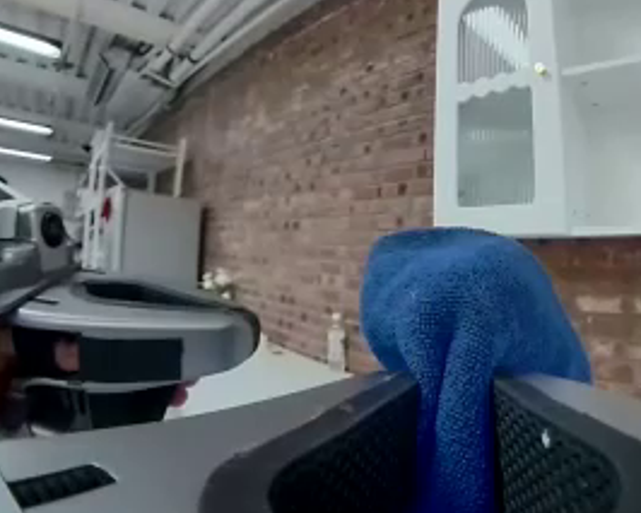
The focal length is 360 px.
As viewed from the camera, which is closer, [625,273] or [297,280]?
[625,273]

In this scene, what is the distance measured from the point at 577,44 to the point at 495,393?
0.907 m

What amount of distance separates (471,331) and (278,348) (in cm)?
178.4

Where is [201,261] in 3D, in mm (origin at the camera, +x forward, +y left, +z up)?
(2705, 843, -44)

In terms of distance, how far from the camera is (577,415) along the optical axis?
66 millimetres

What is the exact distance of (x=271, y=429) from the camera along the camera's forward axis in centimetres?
7.9

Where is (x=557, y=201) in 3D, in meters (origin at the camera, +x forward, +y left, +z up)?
(0.536, -0.408, 0.089)

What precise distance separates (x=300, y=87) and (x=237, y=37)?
0.718 m

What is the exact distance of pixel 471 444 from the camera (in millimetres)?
95

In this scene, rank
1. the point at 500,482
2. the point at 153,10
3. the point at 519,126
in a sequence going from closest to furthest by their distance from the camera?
the point at 500,482, the point at 519,126, the point at 153,10

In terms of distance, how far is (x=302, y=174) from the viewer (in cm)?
174.1

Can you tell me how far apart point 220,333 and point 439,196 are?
66.9 centimetres

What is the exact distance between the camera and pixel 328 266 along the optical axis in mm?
1570

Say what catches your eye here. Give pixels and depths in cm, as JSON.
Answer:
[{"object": "blue cloth", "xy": [449, 304], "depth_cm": 10.3}]

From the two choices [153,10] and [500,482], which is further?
[153,10]

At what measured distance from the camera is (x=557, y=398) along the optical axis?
75 millimetres

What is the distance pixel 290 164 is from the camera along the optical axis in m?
1.827

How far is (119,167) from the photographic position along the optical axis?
3.394 metres
